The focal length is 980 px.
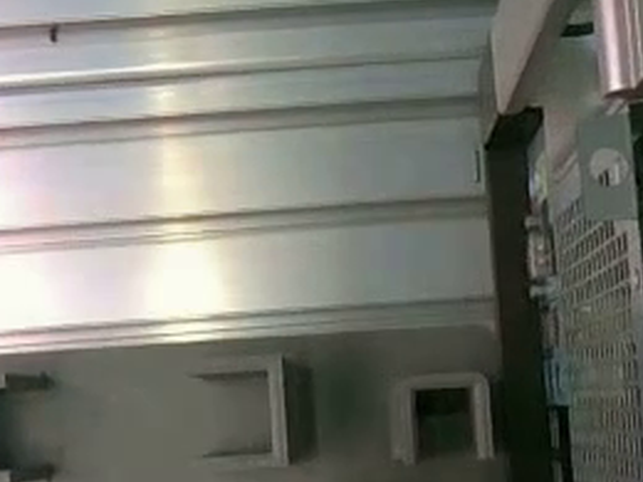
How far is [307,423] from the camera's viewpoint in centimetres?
36.2

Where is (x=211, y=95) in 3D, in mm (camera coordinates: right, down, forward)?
(-42, -55, 393)

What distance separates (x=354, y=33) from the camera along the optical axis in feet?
1.291

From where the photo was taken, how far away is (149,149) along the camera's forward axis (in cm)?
39.1

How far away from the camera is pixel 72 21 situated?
0.401 meters

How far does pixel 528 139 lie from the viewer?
0.351 meters

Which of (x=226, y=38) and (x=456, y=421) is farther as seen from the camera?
(x=226, y=38)

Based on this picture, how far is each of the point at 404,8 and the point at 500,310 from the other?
0.413ft

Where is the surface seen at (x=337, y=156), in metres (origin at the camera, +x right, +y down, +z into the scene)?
(0.007, -0.032, 0.386)

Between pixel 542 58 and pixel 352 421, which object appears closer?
pixel 542 58

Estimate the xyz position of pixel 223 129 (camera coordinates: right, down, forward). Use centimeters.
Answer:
(-3.7, -4.2, 39.0)

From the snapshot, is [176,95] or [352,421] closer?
[352,421]

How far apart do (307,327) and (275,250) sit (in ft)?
0.105

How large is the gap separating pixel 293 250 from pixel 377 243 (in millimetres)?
32

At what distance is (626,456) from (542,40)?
111 mm

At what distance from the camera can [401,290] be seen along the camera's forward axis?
37.6cm

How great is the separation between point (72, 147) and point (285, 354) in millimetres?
115

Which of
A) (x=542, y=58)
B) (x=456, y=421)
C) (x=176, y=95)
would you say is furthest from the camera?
(x=176, y=95)

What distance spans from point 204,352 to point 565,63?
0.166 meters

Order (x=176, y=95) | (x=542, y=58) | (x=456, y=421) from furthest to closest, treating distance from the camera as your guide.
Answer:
(x=176, y=95) → (x=456, y=421) → (x=542, y=58)

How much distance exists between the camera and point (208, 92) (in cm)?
39.3

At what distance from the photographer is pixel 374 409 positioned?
36.4 centimetres

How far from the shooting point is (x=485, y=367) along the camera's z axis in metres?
0.363
